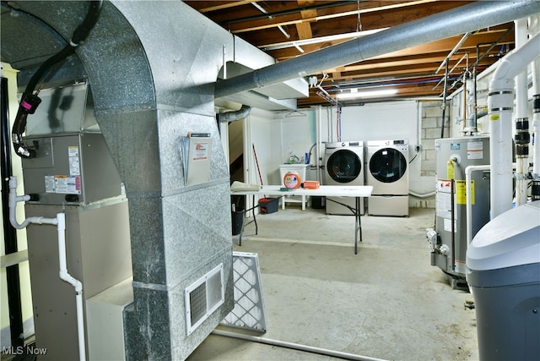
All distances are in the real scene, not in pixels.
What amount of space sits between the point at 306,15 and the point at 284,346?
2.25 meters

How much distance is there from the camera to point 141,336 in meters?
1.55

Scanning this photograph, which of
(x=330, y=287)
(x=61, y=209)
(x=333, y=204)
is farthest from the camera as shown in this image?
(x=333, y=204)

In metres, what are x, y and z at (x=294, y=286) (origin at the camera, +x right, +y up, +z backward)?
(0.24, -1.01, -3.04)

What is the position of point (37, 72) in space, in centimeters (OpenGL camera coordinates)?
(-111, 52, -153)

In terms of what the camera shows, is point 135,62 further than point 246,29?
No

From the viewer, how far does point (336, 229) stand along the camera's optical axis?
5055mm

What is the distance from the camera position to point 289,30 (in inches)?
104

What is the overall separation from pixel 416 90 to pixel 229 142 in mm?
3764

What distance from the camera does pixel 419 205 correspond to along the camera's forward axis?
6.44 metres

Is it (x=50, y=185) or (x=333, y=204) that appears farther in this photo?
(x=333, y=204)

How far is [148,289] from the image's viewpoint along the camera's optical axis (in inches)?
58.9

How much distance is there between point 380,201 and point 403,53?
3.22 m

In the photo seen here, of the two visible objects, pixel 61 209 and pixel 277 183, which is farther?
pixel 277 183

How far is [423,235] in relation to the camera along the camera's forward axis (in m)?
4.55

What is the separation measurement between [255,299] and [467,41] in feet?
9.68

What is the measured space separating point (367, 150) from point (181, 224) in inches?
196

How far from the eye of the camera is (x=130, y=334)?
1.58m

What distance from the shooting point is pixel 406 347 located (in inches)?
81.7

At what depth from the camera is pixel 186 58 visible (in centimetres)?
157

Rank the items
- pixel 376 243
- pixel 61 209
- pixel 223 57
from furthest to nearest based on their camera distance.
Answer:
1. pixel 376 243
2. pixel 223 57
3. pixel 61 209

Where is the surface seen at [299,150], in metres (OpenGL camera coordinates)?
(0.65, 0.66, -7.10)

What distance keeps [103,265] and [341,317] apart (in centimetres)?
174
